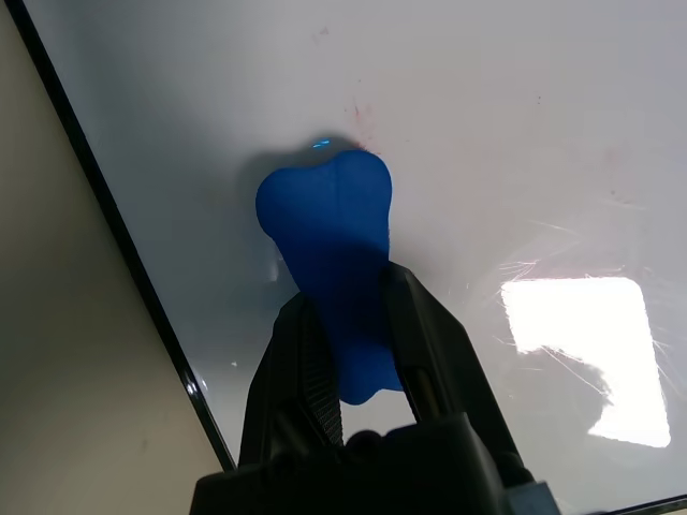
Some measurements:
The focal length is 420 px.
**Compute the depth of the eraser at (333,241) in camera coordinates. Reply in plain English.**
Maybe 5.0 inches.

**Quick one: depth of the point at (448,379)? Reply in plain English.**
Estimated at 3.3 inches.

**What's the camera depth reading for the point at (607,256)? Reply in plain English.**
It's 5.8 inches away.

